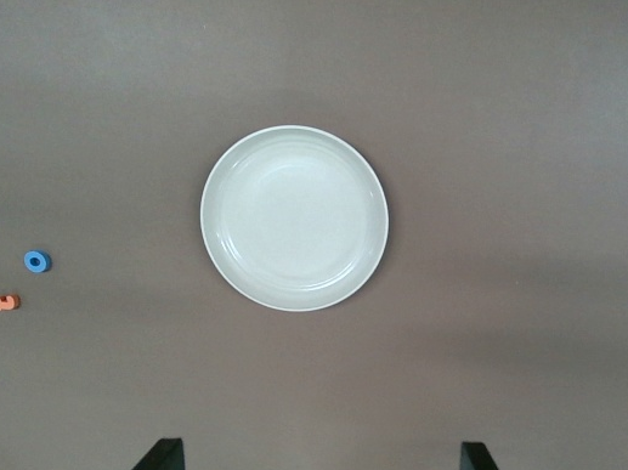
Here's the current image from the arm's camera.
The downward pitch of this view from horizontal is 77°.
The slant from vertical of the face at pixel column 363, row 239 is 68°.
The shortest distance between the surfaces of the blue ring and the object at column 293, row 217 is 7.5 inches.
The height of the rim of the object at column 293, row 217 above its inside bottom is 0.7 inches.
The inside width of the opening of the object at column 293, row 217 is 7.4 inches.
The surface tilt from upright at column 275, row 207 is 89°.
